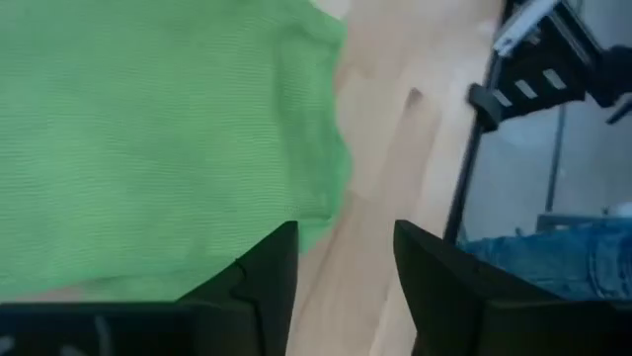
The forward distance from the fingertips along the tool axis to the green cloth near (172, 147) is eight centimetres.
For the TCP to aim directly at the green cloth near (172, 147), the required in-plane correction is nine centimetres to the left and one centimetre up.
